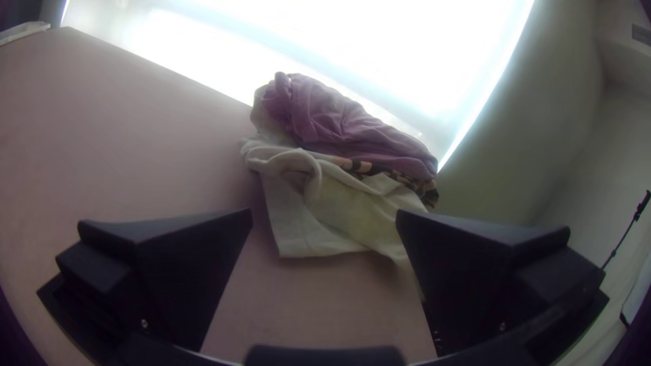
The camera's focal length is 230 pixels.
Say whether the point at 265,28 is located less than 10 inches from the camera that shot this.
Options: Yes | No
No
Which is closer: the purple cloth @ 346,123, the white cloth @ 332,210?
Options: the white cloth | the purple cloth
the white cloth
Give me the depth of the point at 392,81.
Options: 12.1 inches | 25.3 inches
25.3 inches
Give the range difference of the point at 182,89 relative to the point at 284,291.
Options: 9.1 inches | 2.3 inches | 4.6 inches
9.1 inches
Quick one: depth of the point at 476,94?
Options: 14.2 inches | 82.4 inches | 45.9 inches | 25.6 inches
25.6 inches
